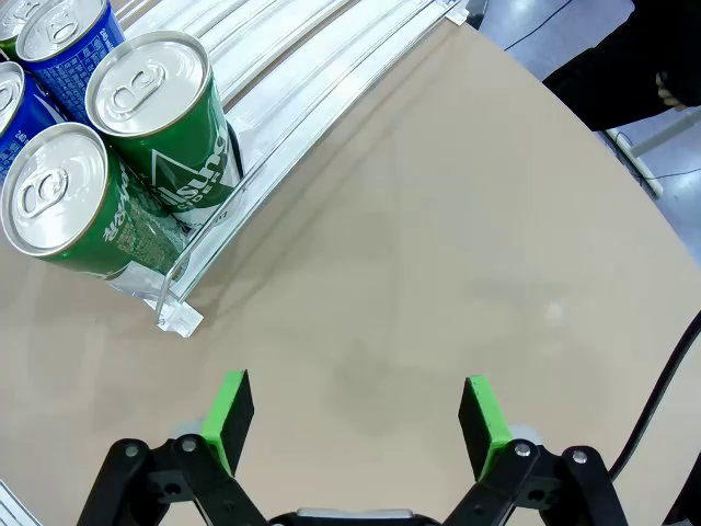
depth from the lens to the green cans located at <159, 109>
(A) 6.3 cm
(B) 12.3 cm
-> B
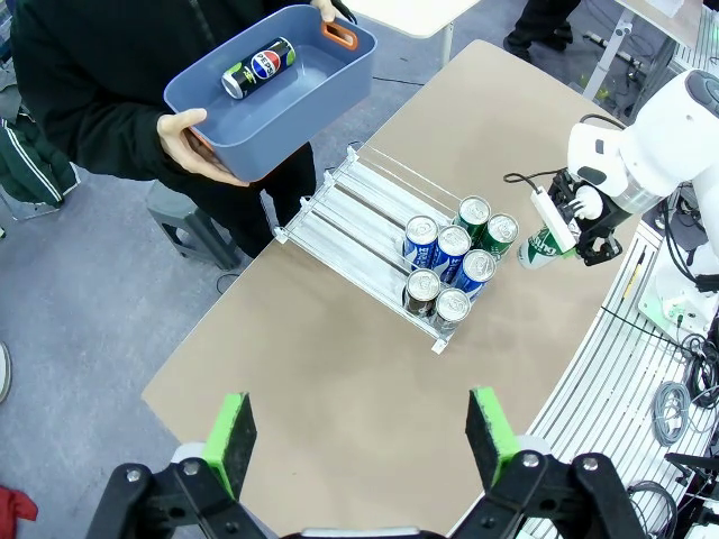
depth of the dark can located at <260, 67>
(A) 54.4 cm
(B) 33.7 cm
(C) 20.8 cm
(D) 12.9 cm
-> A
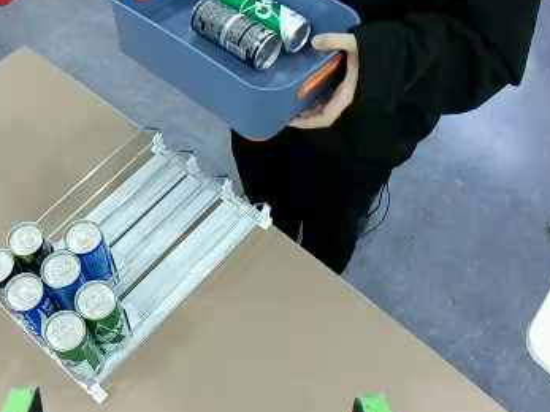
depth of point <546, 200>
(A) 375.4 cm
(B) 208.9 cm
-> B
